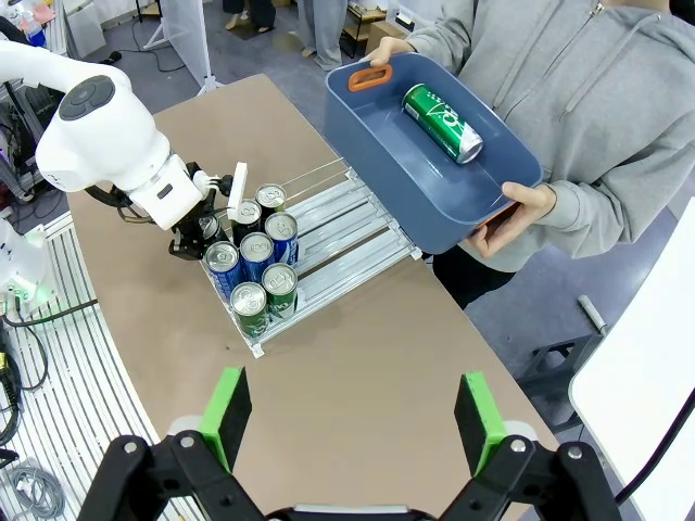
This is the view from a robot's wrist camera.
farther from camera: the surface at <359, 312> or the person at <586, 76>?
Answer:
The surface at <359, 312> is further away.
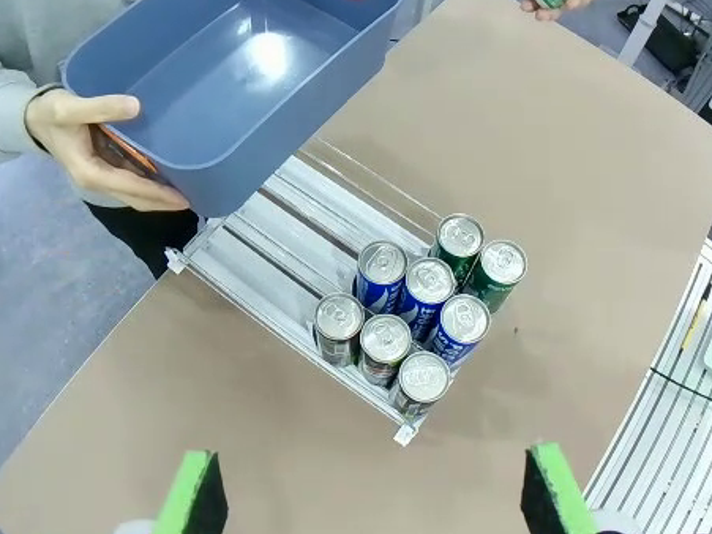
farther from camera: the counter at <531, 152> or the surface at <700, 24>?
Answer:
The surface at <700, 24> is further away.
